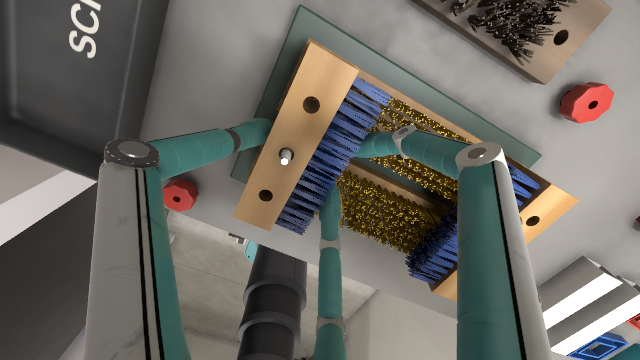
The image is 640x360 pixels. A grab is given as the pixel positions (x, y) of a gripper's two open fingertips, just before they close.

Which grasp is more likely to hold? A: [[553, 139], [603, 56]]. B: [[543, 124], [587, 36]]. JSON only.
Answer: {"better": "A", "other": "slips"}

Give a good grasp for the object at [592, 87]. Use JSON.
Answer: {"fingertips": [[554, 131], [598, 66]]}

